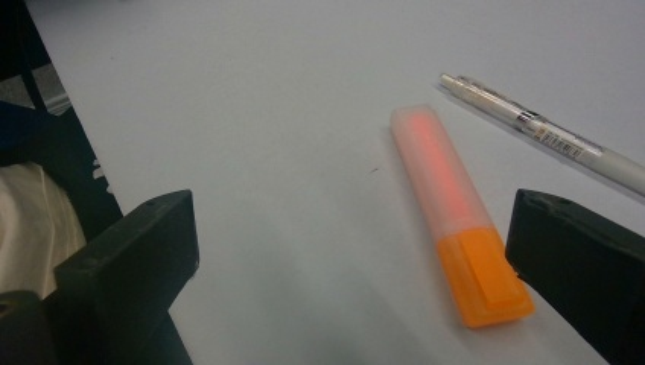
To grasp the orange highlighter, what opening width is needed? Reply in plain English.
From the image, the width of the orange highlighter is estimated at 2.6 cm.
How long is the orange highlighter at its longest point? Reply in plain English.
In real life, the orange highlighter is about 11.5 cm long.
